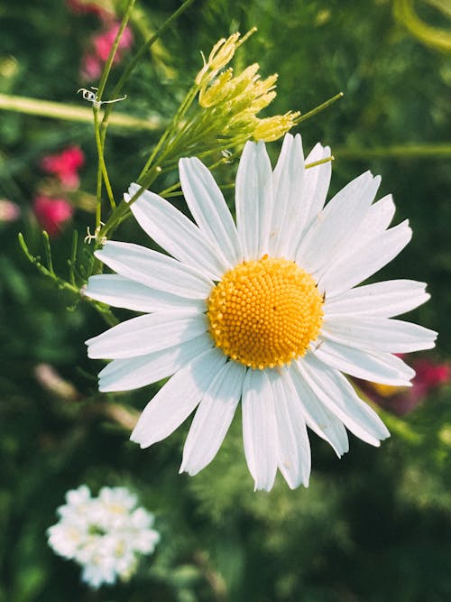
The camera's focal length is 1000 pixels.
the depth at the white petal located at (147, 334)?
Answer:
12.7 centimetres
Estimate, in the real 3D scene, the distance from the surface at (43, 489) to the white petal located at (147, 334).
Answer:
7.9 centimetres
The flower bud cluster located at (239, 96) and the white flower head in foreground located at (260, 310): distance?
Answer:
3.0 centimetres
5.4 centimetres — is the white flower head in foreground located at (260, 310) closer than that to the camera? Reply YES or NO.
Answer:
NO
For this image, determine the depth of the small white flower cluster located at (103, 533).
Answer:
16.7 centimetres
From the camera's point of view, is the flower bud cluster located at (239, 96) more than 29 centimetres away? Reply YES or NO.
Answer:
NO
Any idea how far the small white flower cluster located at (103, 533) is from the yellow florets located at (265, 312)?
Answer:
5.8 centimetres
